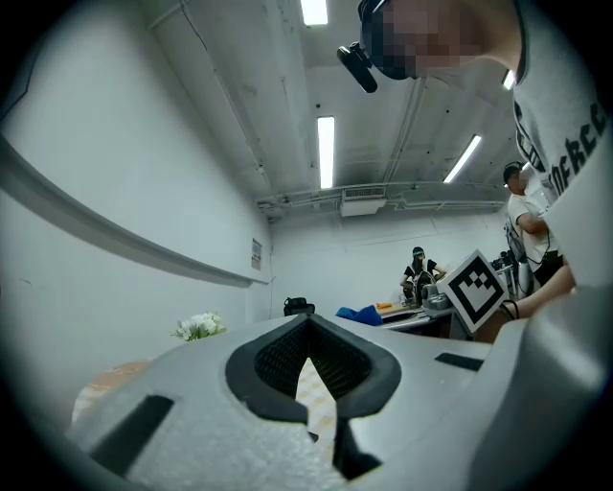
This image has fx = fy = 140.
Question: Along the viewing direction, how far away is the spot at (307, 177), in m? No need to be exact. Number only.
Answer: 2.57

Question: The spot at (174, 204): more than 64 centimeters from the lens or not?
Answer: yes

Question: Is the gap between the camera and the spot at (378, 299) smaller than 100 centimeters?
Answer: no

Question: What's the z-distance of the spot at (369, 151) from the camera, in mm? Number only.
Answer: 2240

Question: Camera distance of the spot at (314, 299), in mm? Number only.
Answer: 2910

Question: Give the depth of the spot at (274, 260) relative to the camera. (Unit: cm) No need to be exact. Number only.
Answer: 329

